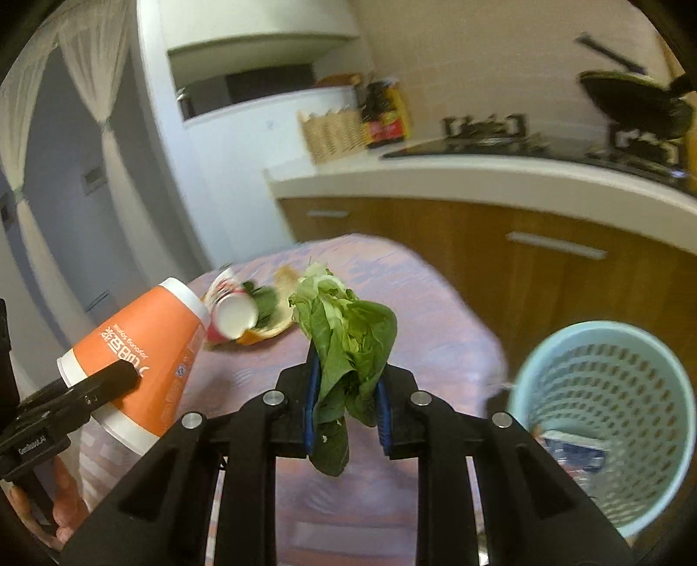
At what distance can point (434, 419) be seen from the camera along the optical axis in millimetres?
68

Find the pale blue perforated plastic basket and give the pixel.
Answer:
(610,418)

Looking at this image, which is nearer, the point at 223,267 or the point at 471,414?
the point at 471,414

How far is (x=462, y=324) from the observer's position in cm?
23.8

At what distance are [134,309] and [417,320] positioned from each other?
24.5 centimetres

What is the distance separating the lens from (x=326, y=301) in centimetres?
11.8

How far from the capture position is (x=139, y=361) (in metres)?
0.12

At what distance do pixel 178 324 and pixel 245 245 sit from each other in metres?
0.59

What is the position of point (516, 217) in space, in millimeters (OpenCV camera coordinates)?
(229, -90, 304)

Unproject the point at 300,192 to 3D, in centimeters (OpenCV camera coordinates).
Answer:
(-11.5, -22.5, 62.7)

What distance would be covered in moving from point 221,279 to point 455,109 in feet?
2.97

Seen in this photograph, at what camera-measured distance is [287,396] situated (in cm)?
8.2

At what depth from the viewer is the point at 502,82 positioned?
0.55 metres

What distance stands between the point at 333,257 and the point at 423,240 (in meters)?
0.17

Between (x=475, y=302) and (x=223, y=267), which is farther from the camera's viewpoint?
(x=223, y=267)

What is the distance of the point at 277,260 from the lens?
0.46 meters

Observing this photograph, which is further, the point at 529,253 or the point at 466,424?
the point at 529,253

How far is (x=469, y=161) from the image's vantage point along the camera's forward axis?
33.4cm
